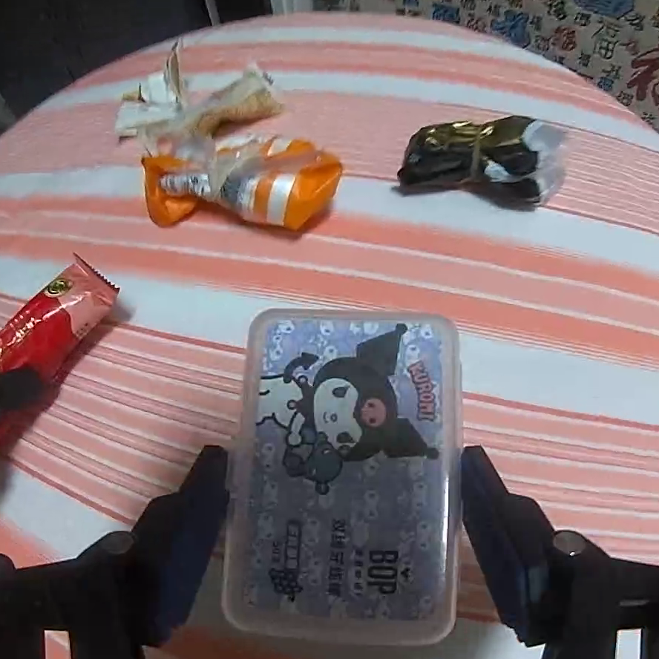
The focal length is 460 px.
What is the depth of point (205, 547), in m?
0.087
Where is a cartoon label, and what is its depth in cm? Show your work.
Pixel: (349, 471)
Edges: (251, 466), (445, 471)
Size in pixels = √((445 − 251)² + (471 − 466)²) = 194 px
Physical size ≈ 4.5 cm
Distance from the camera = focal length × physical size / size in pixels = 460 × 4.5 / 194 = 10.7 cm
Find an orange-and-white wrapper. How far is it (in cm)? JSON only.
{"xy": [246, 182], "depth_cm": 18.7}
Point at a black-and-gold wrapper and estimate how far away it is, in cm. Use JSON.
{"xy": [476, 160], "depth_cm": 19.7}
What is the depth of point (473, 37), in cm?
30.0
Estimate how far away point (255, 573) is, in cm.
9.4
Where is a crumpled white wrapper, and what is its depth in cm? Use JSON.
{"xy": [193, 108], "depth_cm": 22.7}
